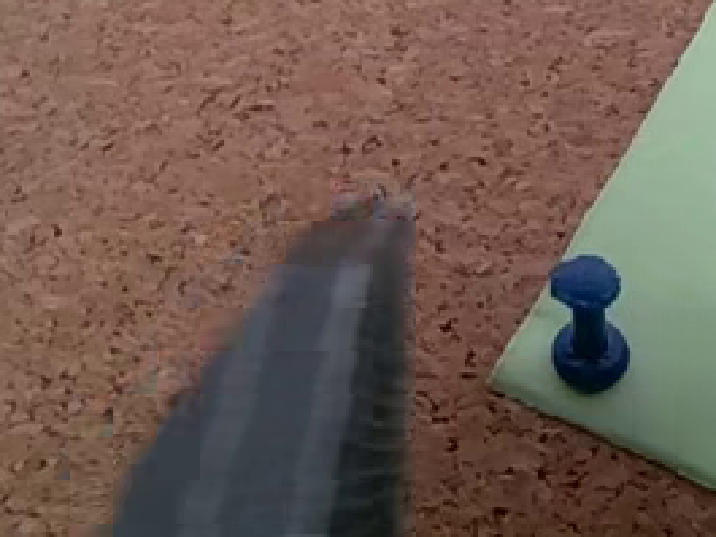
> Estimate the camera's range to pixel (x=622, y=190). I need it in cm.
11.7
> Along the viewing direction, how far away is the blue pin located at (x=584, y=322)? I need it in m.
0.099
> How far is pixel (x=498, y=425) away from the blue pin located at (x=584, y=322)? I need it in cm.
1.4
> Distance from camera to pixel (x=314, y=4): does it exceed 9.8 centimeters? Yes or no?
yes
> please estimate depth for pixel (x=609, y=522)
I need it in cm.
9.7
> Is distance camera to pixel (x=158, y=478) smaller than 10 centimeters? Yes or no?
yes
